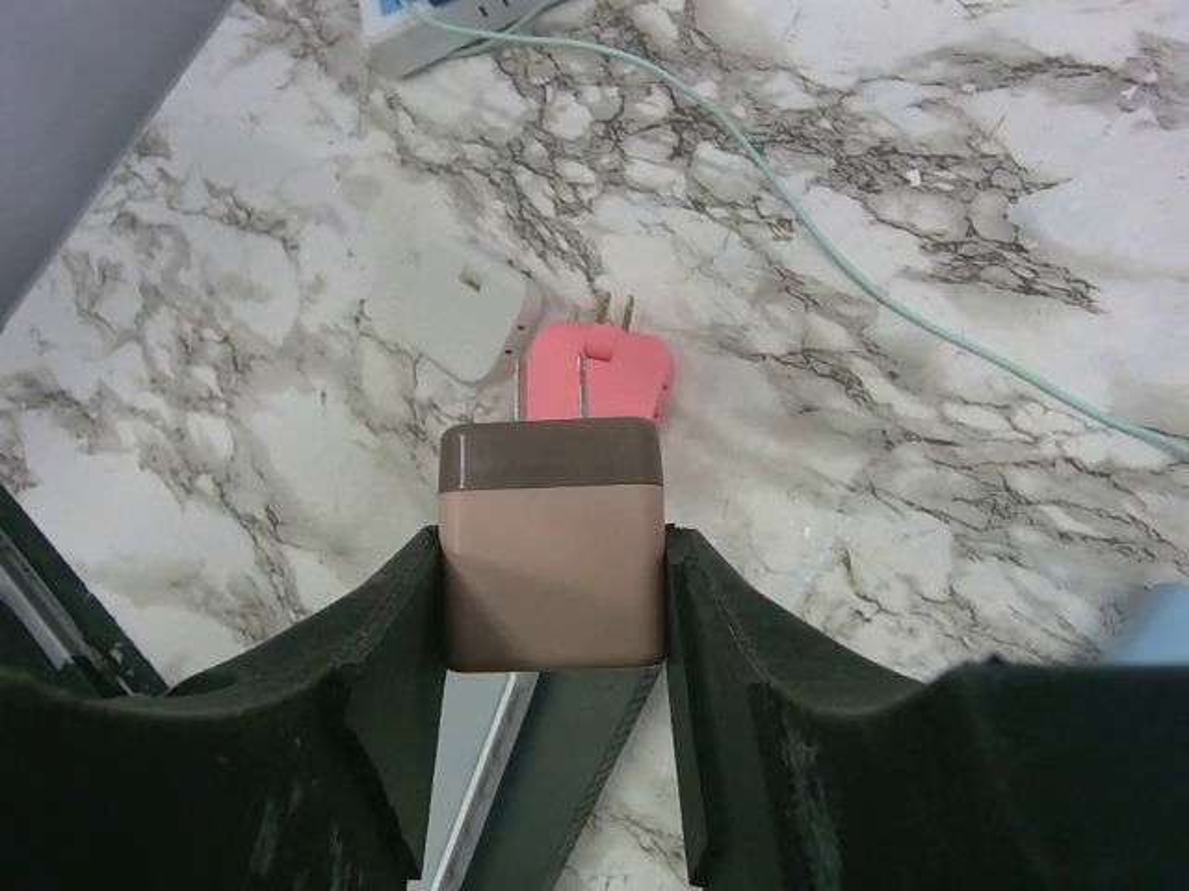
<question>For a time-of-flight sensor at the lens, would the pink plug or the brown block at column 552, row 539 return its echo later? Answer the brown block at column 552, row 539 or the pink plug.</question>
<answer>The pink plug</answer>
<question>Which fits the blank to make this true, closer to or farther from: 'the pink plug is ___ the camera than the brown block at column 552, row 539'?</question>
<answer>Farther from</answer>
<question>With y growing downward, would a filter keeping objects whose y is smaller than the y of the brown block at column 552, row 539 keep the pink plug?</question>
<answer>Yes</answer>
